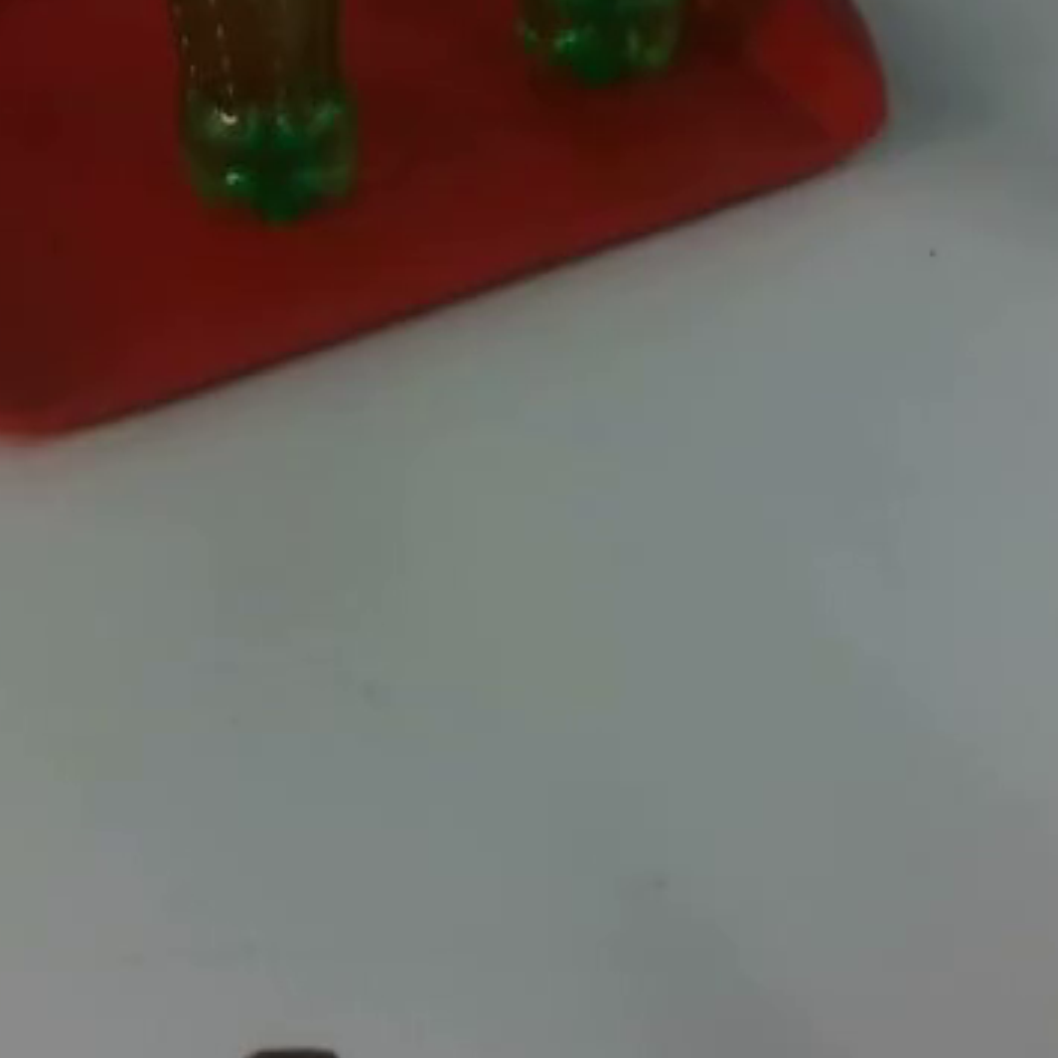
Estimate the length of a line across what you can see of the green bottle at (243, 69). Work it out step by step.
Real span: about 5.2 cm
Opposite edges: (179, 74), (337, 62)
Apparent span = sqrt((337 - 179)^2 + (74 - 62)^2) = 158 px
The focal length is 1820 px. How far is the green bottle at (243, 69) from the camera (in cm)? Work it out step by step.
Depth = focal length * real span / apparent span = 1820 * 5.2 / 158 = 59.9 cm
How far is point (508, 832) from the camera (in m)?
0.47
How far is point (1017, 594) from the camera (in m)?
0.52
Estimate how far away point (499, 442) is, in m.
0.57
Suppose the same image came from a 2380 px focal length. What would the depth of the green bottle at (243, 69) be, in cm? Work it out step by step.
Depth = focal length * real span / apparent span = 2380 * 5.2 / 158 = 78.3 cm
